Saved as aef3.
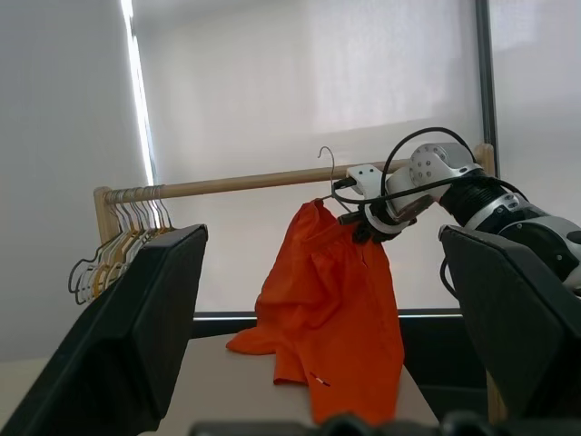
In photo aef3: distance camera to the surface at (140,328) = 64 mm.
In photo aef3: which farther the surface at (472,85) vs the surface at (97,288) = The surface at (472,85).
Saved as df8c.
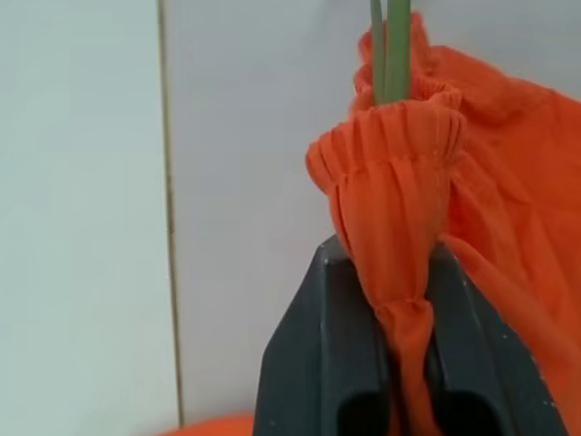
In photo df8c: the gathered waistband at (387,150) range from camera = 71 mm.
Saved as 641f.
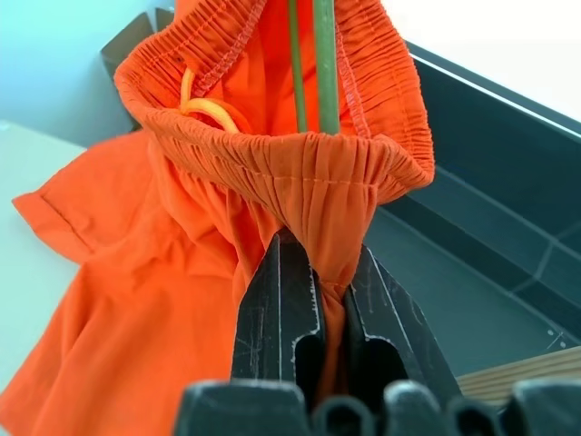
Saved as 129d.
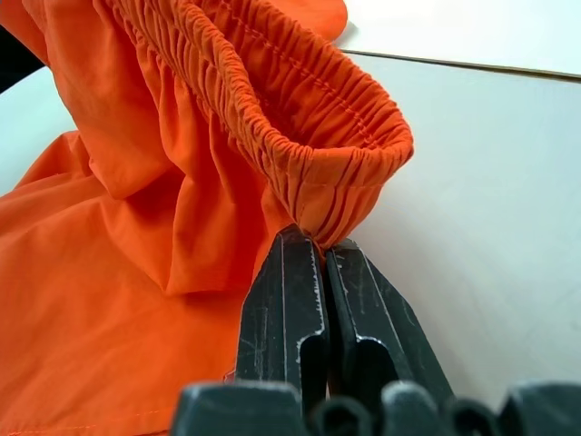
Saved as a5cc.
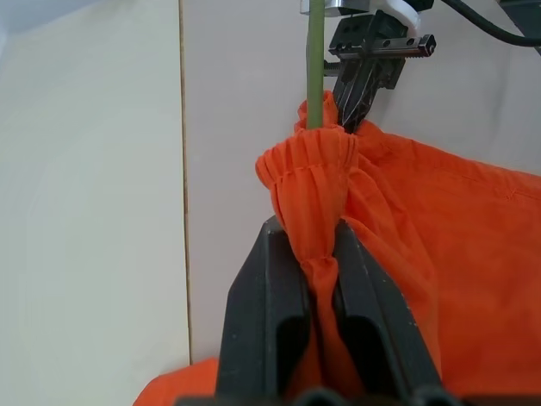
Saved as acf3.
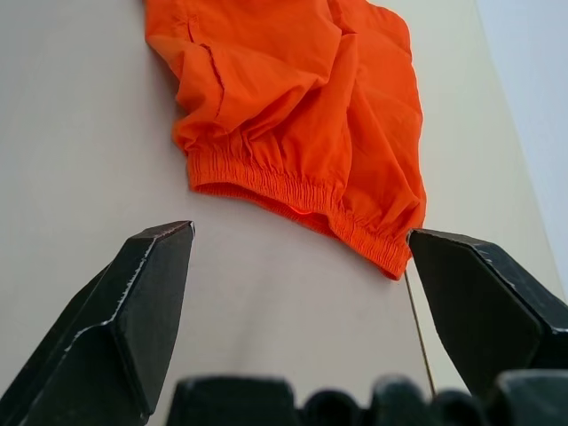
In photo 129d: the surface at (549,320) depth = 120 mm.
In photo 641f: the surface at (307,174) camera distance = 62 mm.
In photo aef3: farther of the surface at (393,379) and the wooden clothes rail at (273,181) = The wooden clothes rail at (273,181).
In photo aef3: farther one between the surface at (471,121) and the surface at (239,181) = The surface at (471,121).
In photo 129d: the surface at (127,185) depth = 171 mm.
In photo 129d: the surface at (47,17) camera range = 147 mm.
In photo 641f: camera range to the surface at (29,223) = 301 mm.
